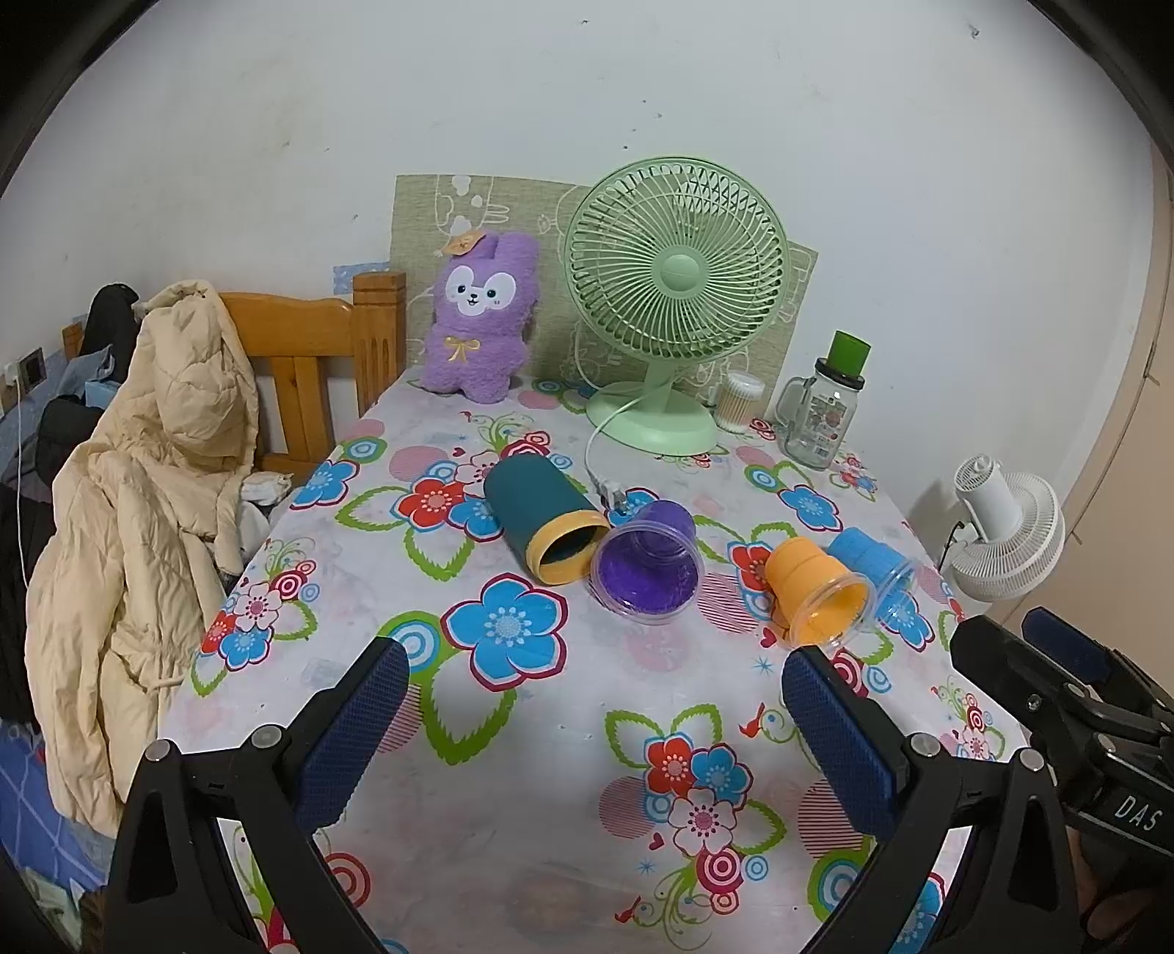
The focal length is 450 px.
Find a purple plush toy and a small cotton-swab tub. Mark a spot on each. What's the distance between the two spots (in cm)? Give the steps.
Purple plush toy: pixel (481, 323), depth ≈ 49.4 cm
Small cotton-swab tub: pixel (737, 400), depth ≈ 58.5 cm
Gap across the image ≈ 33.9 cm
Depth gap = 58.5 - 49.4 = 9.1 cm
Total distance = √(gap across the image² + depth gap²) = √(33.9² + 9.1²) = 35.1 cm
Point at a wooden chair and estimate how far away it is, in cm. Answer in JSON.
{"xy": [316, 352], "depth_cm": 55.0}
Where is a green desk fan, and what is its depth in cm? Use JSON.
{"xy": [672, 293], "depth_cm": 37.1}
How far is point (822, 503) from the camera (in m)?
0.503
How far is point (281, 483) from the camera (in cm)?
56.4
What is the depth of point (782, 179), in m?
0.453
